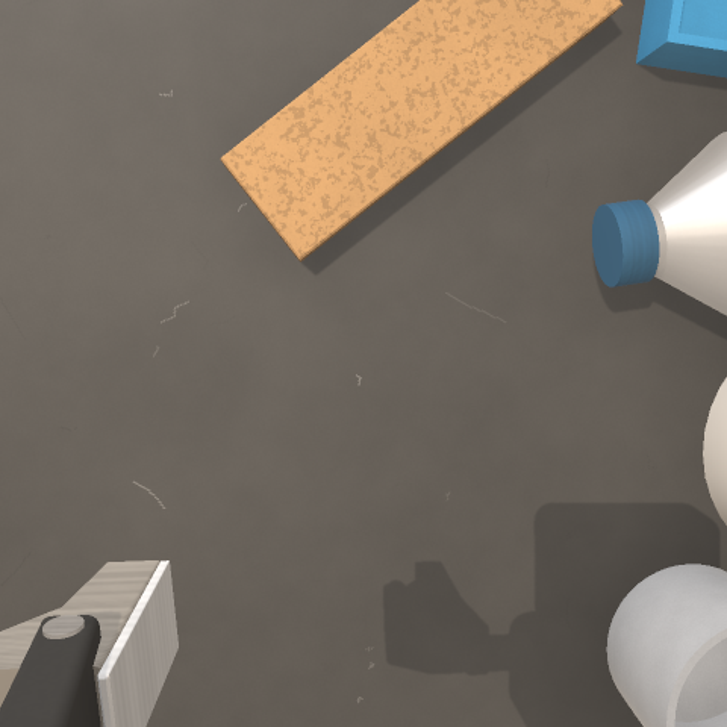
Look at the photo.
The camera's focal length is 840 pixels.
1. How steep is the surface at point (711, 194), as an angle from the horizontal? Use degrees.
46 deg
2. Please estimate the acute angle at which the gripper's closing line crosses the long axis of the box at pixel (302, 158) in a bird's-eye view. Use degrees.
35 deg
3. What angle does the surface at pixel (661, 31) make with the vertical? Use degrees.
0 deg
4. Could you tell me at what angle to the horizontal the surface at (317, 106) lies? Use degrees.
0 deg
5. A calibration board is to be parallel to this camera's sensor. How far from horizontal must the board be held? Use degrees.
6 deg
